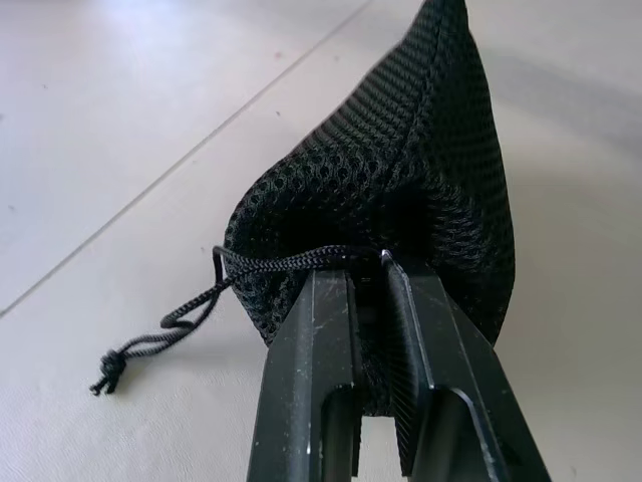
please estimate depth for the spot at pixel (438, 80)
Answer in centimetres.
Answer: That's 9.3 cm.
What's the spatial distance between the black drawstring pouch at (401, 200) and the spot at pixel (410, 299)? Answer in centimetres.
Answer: About 2.5 cm, straight-line.
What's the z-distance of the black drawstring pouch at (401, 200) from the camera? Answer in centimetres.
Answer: Its depth is about 9.1 cm.
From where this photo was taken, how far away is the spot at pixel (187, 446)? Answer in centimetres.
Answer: It's roughly 11.0 cm from the lens.
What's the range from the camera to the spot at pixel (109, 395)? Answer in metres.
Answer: Around 0.116 m.
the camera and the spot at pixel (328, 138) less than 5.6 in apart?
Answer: Yep.
